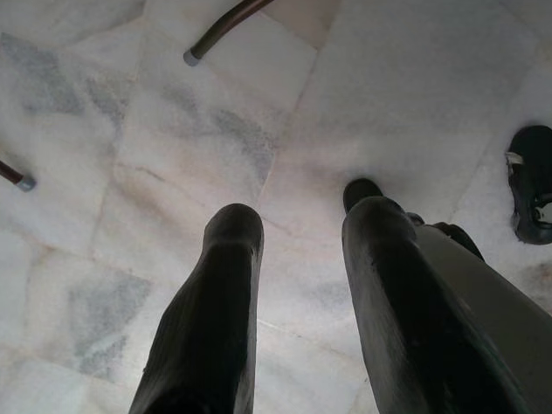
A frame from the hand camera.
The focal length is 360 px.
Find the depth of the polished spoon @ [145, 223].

I'd need a view that shows the polished spoon, and this one doesn't.

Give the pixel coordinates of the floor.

[100, 172]

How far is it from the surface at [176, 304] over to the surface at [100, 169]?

My estimate is 652 millimeters.

